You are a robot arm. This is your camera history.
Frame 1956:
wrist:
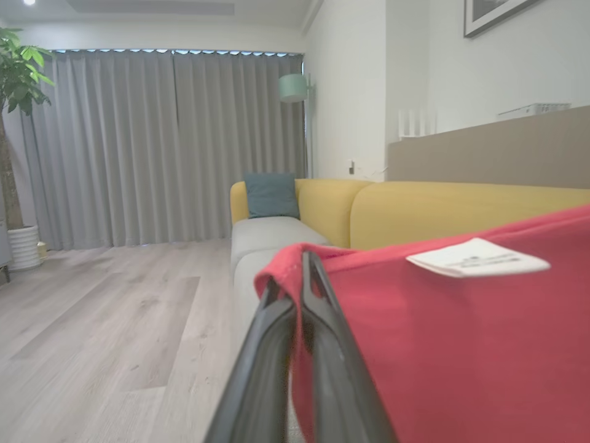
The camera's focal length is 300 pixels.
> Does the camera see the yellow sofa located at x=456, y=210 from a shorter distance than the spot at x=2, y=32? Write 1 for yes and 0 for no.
1
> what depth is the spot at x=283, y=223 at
Estimated at 2.27 meters.
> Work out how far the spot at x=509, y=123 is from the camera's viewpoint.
About 0.96 meters from the camera.
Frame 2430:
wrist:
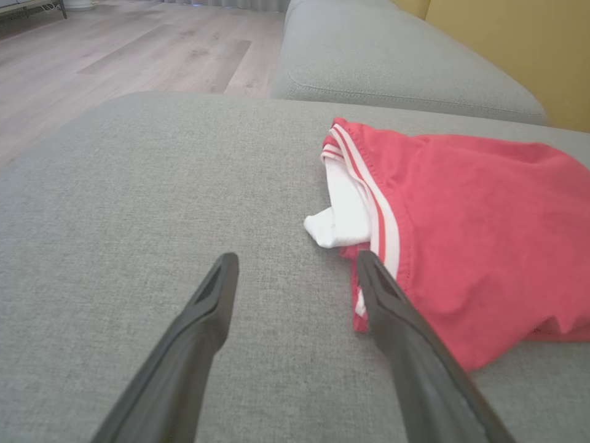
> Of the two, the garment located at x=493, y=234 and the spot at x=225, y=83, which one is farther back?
The spot at x=225, y=83 is further.
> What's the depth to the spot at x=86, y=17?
2.36 meters, roughly.
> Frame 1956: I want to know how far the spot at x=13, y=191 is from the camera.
Somewhere near 2.56 meters.
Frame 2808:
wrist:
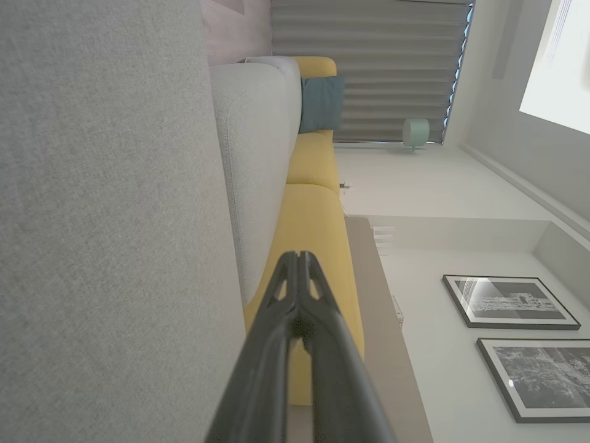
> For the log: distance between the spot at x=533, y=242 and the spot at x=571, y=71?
Just about 1.34 meters.
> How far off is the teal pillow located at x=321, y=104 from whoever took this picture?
2.68 meters.
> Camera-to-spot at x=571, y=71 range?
The camera is 2.22 meters from the spot at x=571, y=71.
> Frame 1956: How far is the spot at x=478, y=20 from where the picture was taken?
Around 1.38 meters.
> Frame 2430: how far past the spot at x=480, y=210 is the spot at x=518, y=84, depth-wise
My estimate is 0.45 meters.
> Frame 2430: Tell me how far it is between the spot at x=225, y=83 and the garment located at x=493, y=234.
I'd say 1.54 meters.
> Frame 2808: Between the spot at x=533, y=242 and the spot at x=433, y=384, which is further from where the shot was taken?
The spot at x=533, y=242 is the more distant one.
